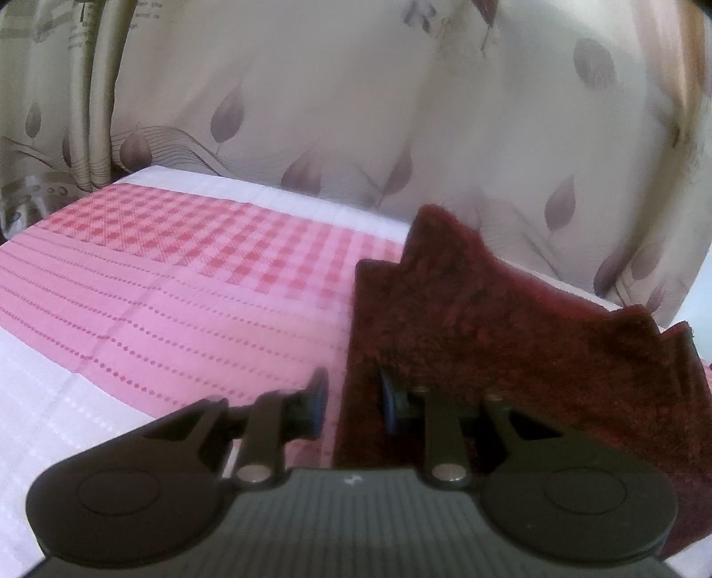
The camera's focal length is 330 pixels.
**What's the front-to-back distance from the spot at <269, 299> to the spot at <553, 252>, relative to the camera?**
The spot at <553, 252> sits deeper in the scene than the spot at <269, 299>, by 204mm.

**How far into the scene is the spot at <225, 108>, counting from the camera?**
Relative to the camera, the spot at <225, 108> sits at a depth of 399mm.

**Is it more than 900mm from the camera to the spot at <511, 164>?**
No

**I want to know how far the spot at <406, 185> is from the camera.**
The spot at <406, 185> appears at a camera distance of 428mm.

**Please give distance of the spot at <508, 131> from the spot at <511, 164>.**
In the real scene, the spot at <508, 131> and the spot at <511, 164> are separated by 48mm, point to point.

